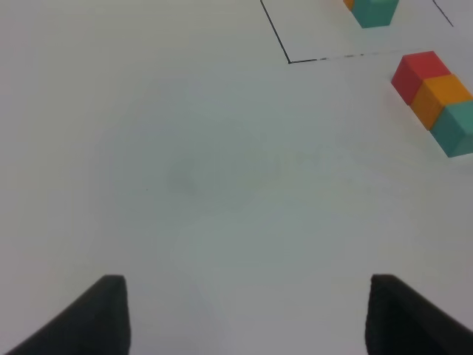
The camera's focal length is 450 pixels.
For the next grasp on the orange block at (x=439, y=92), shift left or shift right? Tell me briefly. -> Right!
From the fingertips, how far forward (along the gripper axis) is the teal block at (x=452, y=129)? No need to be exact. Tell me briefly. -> 32 centimetres in the pointing direction.
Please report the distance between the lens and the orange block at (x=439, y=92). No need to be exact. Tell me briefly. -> The camera is 46 centimetres from the orange block at (x=439, y=92).
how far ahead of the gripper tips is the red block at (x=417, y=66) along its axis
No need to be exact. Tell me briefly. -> 38 centimetres along the approach axis.
